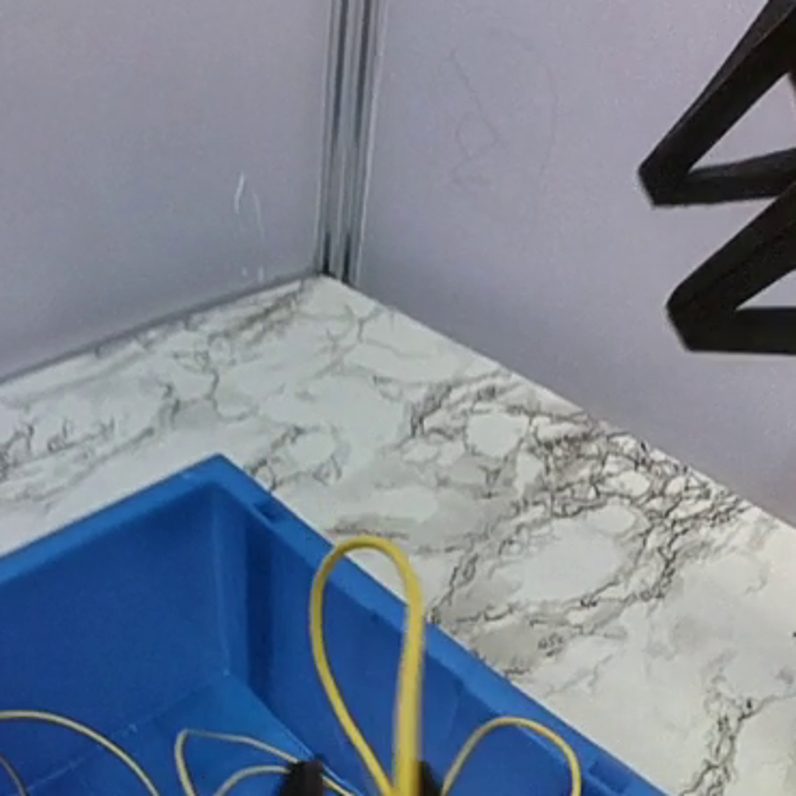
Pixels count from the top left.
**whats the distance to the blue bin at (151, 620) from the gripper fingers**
18.2cm

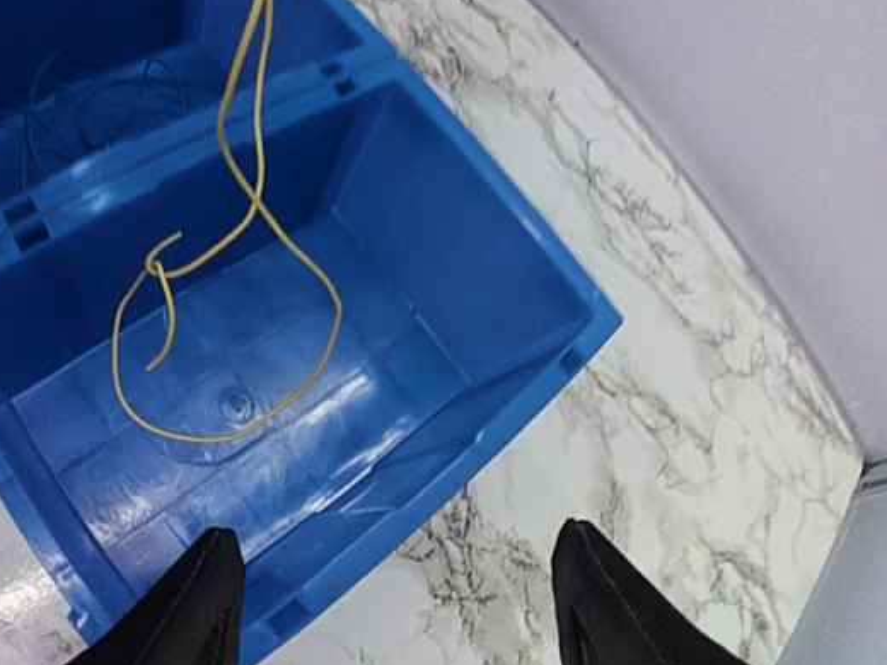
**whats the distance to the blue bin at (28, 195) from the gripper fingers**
16.2cm

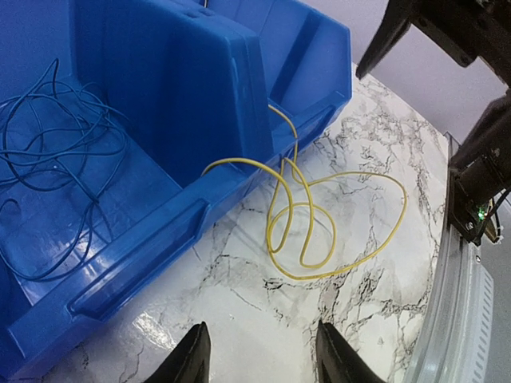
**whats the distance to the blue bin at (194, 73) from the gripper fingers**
12.0cm

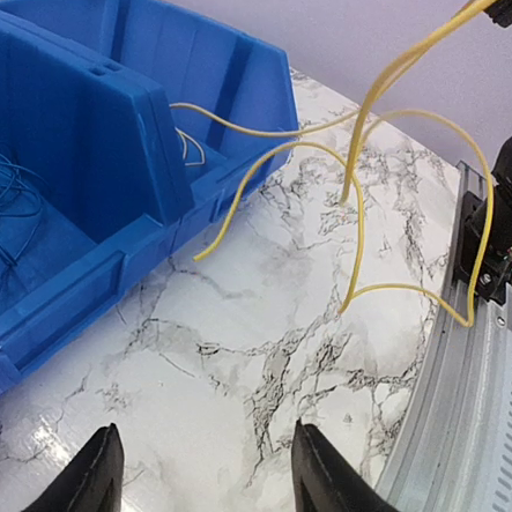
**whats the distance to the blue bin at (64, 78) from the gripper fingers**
18.2cm

